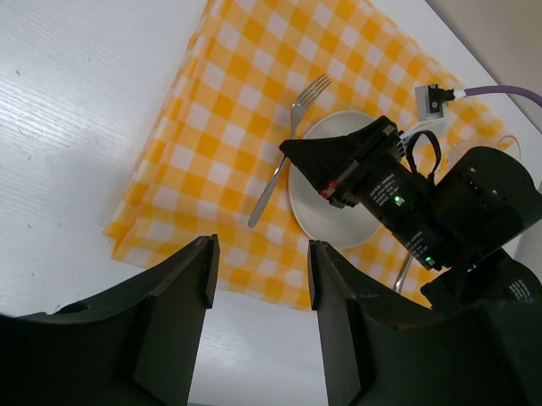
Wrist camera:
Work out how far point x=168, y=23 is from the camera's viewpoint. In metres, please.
0.390 metres.

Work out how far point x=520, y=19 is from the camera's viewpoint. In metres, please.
0.523 metres.

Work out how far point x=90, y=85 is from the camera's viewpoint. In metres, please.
0.364 metres.

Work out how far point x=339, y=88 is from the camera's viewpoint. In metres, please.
0.499 metres.

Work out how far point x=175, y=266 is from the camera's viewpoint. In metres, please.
0.109 metres.

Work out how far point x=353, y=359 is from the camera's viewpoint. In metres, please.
0.070 metres.

